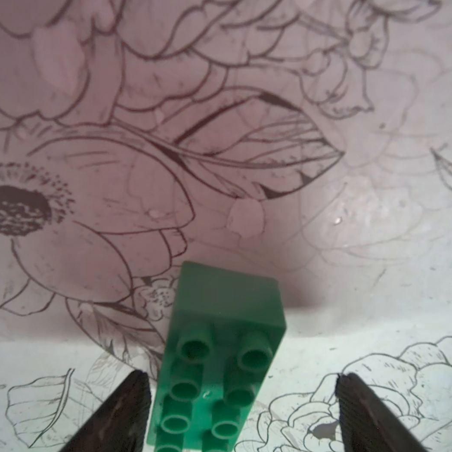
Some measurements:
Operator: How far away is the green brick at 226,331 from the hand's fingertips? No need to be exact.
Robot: 3 cm.
